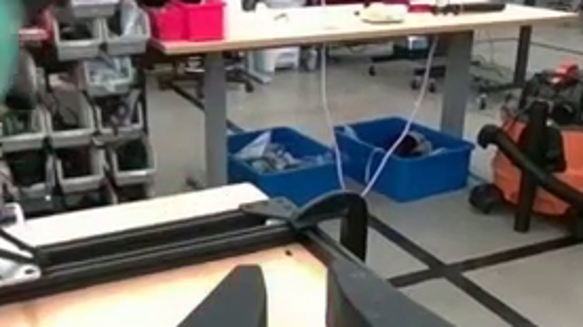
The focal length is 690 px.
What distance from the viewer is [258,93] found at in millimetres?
4289

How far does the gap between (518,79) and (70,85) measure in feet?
9.715

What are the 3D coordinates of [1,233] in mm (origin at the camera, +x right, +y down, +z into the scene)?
(-291, 70, 652)

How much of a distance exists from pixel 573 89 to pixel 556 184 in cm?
36.0

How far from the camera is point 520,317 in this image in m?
2.096

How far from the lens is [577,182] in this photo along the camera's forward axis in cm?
259.2

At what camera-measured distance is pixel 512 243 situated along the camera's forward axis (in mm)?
2561

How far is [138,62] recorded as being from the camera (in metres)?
2.329

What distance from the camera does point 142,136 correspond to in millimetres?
2405

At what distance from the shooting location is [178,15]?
2339 mm

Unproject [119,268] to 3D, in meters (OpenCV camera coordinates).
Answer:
(-0.173, 0.105, 0.662)

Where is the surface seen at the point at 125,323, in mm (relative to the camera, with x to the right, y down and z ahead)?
(-149, 143, 591)

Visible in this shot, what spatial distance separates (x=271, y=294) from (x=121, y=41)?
174.4 cm

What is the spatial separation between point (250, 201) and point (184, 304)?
0.666ft

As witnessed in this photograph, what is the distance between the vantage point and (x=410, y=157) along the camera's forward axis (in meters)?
3.044

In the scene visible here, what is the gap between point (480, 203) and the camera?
2842mm

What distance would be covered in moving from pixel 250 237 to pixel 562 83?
7.163ft
